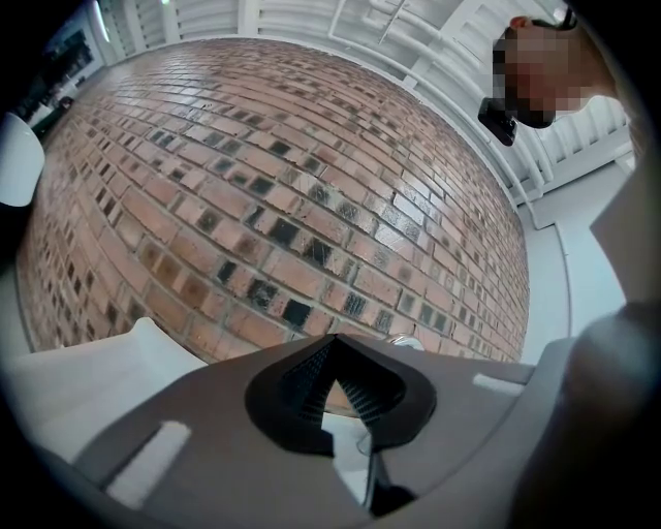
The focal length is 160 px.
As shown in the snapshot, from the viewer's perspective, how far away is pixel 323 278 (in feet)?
0.982

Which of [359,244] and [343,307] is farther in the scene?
[359,244]

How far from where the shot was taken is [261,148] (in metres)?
0.309

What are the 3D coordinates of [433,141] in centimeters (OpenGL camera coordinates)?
(48.6, 58.1, -55.0)

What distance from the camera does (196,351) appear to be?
0.208m

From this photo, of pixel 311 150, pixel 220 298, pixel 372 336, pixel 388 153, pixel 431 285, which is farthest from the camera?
pixel 388 153

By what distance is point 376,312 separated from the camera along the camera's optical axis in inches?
12.53

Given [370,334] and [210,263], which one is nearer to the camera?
[210,263]

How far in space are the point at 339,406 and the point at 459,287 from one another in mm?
472

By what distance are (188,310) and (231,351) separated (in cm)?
11.0

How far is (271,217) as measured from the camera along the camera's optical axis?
0.952 feet

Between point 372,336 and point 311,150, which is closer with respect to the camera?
point 372,336

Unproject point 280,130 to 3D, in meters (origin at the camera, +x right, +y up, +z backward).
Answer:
(-0.135, 0.353, -0.331)

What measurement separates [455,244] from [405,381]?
21.93 inches

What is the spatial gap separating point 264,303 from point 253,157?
0.325m

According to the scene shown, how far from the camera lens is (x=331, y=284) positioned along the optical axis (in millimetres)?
301

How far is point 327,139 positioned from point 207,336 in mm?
537

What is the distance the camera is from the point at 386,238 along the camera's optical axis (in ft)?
1.170

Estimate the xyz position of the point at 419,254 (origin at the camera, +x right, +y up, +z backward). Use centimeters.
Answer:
(23.4, 2.2, -37.9)

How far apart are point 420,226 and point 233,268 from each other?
0.465 m

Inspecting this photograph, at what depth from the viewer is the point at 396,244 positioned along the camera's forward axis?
0.361 m

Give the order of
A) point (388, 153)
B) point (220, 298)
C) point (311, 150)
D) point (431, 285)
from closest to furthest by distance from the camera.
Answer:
point (220, 298), point (311, 150), point (431, 285), point (388, 153)

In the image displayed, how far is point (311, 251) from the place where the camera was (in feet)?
0.988
